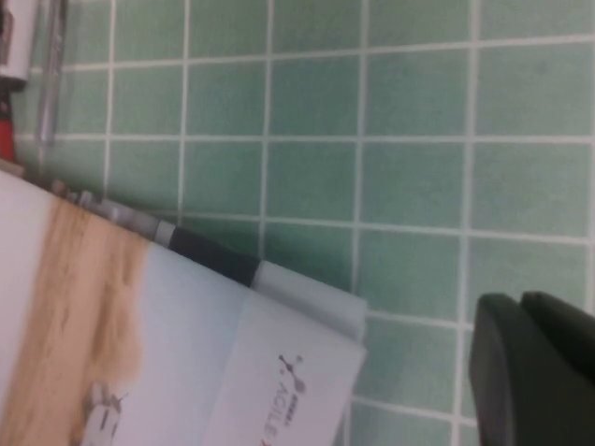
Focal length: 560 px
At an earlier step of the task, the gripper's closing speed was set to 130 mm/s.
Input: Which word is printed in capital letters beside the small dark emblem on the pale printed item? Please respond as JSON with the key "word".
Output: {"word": "AGILE"}
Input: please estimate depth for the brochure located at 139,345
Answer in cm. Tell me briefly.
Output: Maybe 28.0 cm.
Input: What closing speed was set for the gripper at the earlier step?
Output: The gripper's closing speed was set to 130 mm/s.
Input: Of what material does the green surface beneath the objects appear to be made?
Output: Ceramic tile
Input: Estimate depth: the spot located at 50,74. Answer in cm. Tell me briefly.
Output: It's 33.8 cm away.
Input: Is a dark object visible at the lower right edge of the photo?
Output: Yes, a dark object is visible at the lower right edge.
